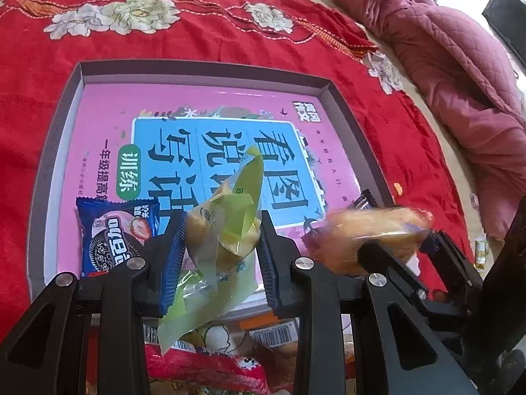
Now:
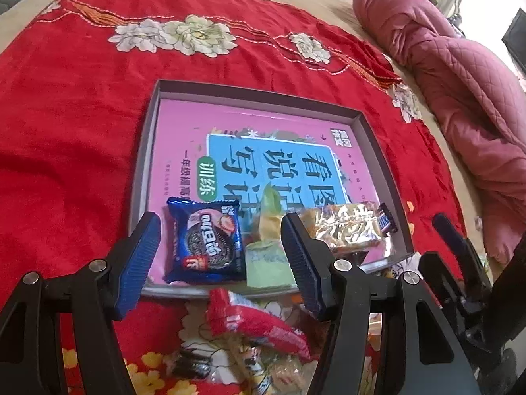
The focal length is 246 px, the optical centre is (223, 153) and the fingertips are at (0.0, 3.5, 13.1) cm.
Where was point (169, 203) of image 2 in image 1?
[78, 204]
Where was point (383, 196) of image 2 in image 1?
[364, 179]
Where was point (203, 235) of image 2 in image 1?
[111, 245]
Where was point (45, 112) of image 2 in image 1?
out of view
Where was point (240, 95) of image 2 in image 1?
[177, 69]
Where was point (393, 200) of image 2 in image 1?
[376, 183]
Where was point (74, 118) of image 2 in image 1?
out of view
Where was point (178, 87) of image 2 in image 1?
[104, 68]
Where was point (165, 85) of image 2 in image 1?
[89, 67]
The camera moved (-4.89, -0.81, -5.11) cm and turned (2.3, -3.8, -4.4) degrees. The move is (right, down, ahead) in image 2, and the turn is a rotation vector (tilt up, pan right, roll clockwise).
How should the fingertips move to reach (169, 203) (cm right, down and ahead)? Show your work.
Match in image 1: (78, 204)
Lens distortion: too large to triangulate
Depth ≈ 20.8 cm
Right of the camera = (x − centre x) × depth / focal length = (169 − 223) × 20.8 / 246 = -4.6 cm
Down from the camera = (y − centre y) × depth / focal length = (203 − 153) × 20.8 / 246 = 4.2 cm
Offset = (right, down, depth) − fingertips = (-4.6, 4.2, 20.8) − (0.0, 3.5, 13.1) = (-4.6, 0.7, 7.7) cm
Is that point where the fingertips would close? no
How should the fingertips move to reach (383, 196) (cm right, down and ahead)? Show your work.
Match in image 1: (364, 179)
Lens distortion: too large to triangulate
Depth ≈ 27.4 cm
Right of the camera ≈ 21.5 cm
Down from the camera ≈ 5.7 cm
Offset = (right, down, depth) − fingertips = (21.5, 5.7, 27.4) − (0.0, 3.5, 13.1) = (21.5, 2.2, 14.3) cm
Is that point where the fingertips would close? no
